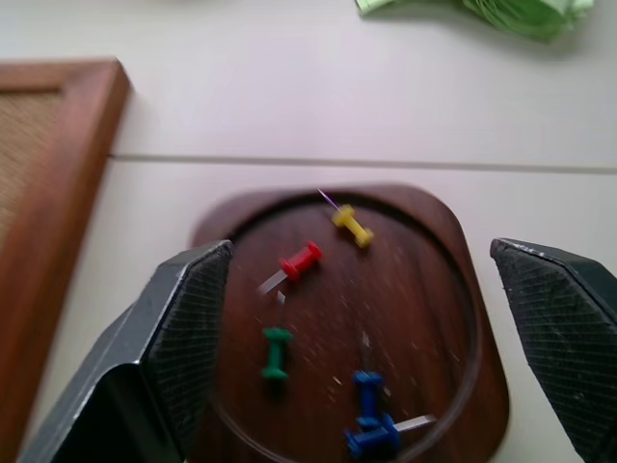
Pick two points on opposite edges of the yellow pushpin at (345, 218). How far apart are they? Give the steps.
Real size ≈ 3.4 cm
Edge pixels: (318, 190), (369, 242)
Size in pixels = √((369 - 318)² + (242 - 190)²) = 73 px
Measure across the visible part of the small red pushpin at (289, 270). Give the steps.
Real size ≈ 1.0 cm
Edge pixels: (283, 259), (295, 280)
Size in pixels = √((295 - 283)² + (280 - 259)²) = 24 px
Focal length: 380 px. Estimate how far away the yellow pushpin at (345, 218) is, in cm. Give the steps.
Distance = focal length · real size / size in pixels = 380 · 3.4 / 73 = 17.7 cm
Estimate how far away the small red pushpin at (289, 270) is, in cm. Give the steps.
Distance = focal length · real size / size in pixels = 380 · 1.0 / 24 = 15.8 cm
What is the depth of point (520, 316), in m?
0.09
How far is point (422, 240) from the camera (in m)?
0.17
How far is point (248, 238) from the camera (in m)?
0.17
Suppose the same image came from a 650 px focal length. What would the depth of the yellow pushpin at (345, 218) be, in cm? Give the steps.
Distance = focal length · real size / size in pixels = 650 · 3.4 / 73 = 30.3 cm
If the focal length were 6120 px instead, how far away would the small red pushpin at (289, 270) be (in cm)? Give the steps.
Distance = focal length · real size / size in pixels = 6120 · 1.0 / 24 = 255.0 cm
